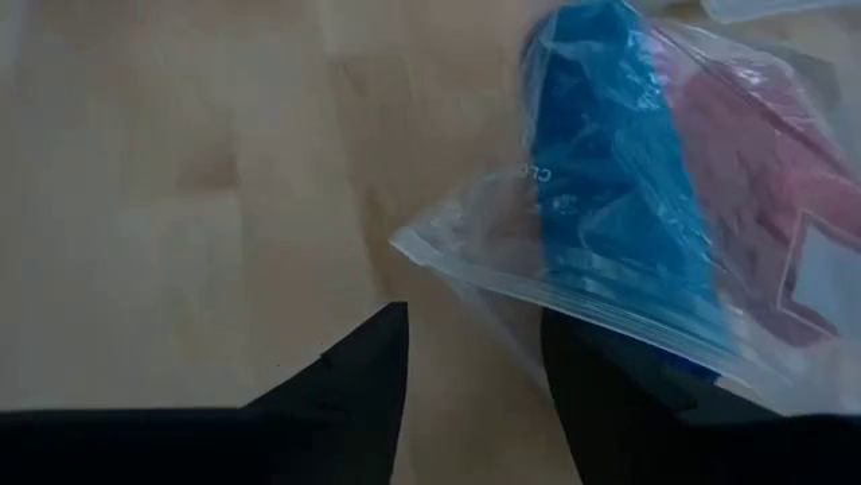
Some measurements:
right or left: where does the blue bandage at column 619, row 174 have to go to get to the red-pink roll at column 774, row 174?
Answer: right
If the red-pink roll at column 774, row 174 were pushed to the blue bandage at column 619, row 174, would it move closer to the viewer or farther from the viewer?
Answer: closer
